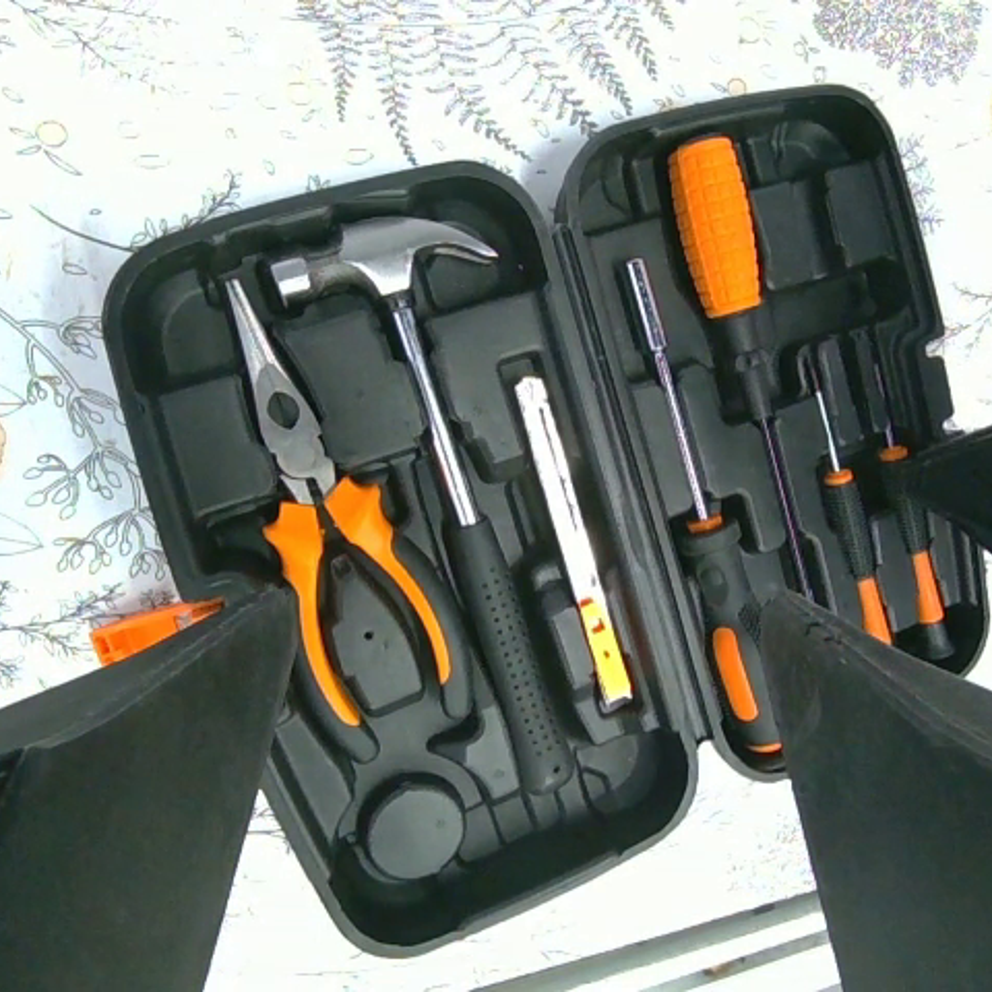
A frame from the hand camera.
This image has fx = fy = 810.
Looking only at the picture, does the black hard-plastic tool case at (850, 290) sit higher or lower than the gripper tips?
The black hard-plastic tool case at (850, 290) is higher in the picture.

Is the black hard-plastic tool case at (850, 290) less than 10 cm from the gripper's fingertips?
No.

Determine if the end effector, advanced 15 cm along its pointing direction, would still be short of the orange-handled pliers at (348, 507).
No.

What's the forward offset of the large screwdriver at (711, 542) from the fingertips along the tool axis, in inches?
That'd be 4.0 in.

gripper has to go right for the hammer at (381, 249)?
No.

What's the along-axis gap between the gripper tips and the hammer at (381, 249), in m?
Approx. 0.148 m.

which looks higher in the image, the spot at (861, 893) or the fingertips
The fingertips are higher in the image.

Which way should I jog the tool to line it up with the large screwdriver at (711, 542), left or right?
Going by the photo, right.

